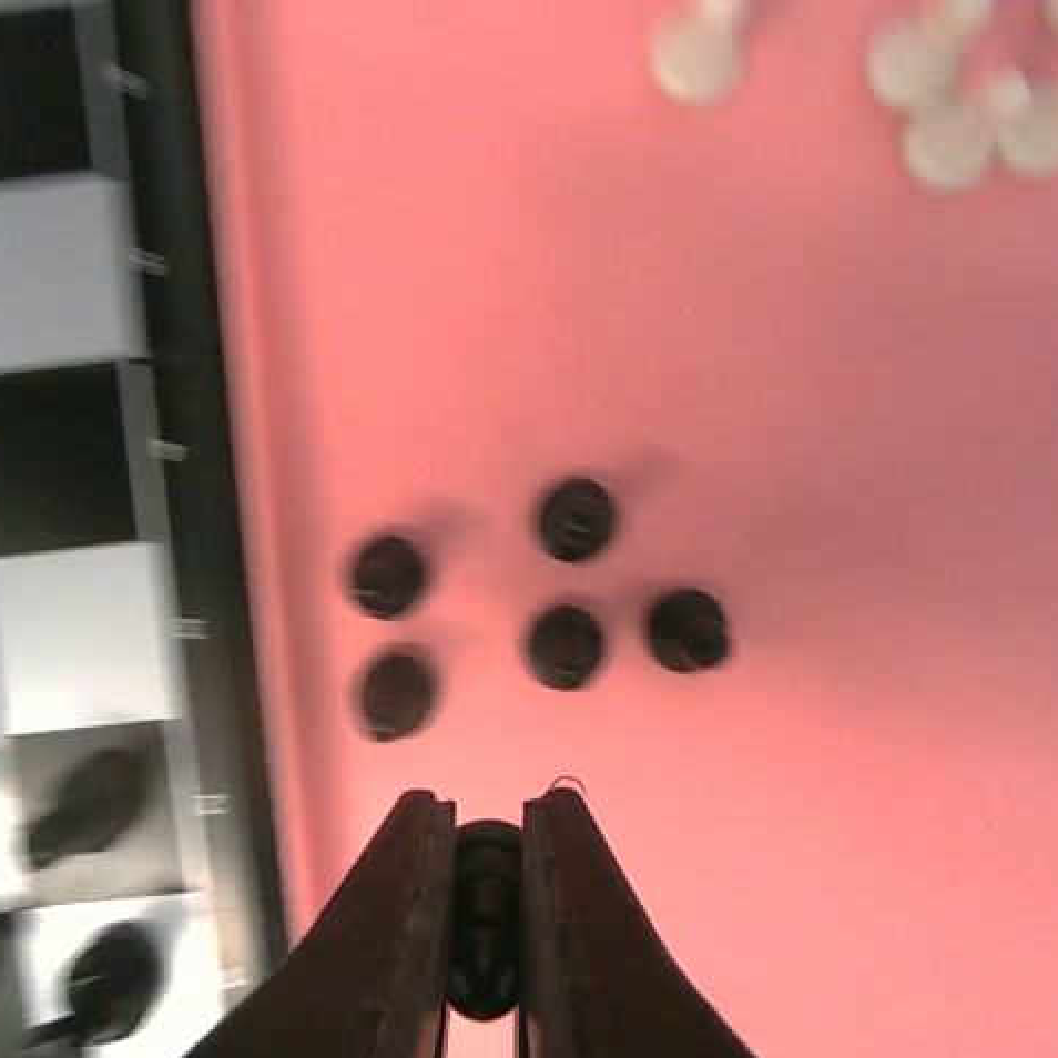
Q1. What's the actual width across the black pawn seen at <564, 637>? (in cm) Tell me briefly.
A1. About 1.4 centimeters across.

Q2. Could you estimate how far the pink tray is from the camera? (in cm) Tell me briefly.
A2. It's 16.2 centimeters away.

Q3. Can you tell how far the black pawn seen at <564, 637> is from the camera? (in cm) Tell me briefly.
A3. Somewhere near 15.8 centimeters.

